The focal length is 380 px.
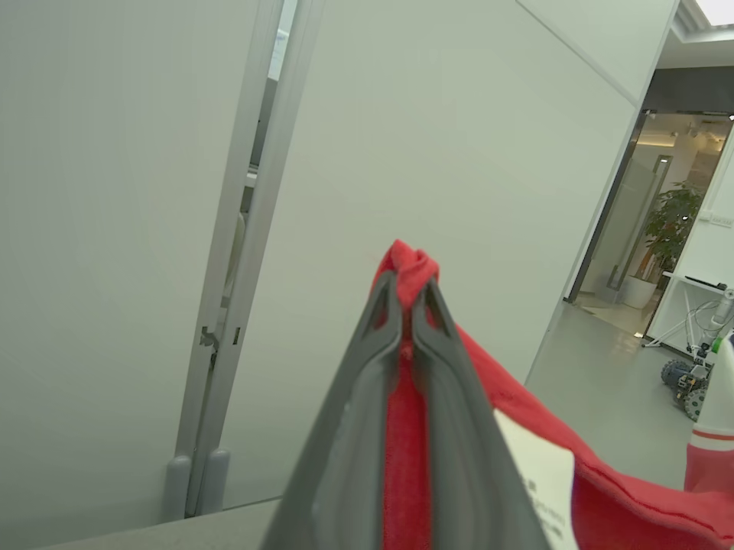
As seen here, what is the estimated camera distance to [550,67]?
80.7 centimetres

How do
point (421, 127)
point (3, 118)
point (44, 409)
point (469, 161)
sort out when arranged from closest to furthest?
point (3, 118), point (44, 409), point (421, 127), point (469, 161)

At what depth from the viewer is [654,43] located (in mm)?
962

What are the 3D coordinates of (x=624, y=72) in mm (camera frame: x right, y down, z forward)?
(715, -566, 943)

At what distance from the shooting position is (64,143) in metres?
0.465

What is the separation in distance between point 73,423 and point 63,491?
0.130 m

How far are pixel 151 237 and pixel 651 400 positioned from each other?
2593 millimetres

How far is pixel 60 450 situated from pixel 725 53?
4484mm

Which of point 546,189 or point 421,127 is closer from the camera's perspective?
point 421,127

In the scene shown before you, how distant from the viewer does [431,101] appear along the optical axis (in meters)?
0.693

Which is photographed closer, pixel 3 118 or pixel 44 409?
pixel 3 118

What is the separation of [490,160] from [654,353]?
3.065 metres

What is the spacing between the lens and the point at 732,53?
2.602 m

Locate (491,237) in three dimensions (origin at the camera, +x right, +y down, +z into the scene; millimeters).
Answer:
(311, -96, 900)

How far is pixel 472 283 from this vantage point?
92.1cm

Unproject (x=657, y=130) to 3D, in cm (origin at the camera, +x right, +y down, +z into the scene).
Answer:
(285.6, -142.4, 333.0)

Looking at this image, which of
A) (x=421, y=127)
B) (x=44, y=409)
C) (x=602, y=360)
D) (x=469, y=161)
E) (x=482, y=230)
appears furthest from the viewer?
(x=602, y=360)

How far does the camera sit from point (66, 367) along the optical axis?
555 mm

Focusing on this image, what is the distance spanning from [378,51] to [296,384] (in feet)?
2.095

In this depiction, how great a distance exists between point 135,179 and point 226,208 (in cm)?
12.4

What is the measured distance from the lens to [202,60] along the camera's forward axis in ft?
1.659

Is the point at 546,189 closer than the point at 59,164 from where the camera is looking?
No

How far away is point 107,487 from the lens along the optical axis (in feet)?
2.118
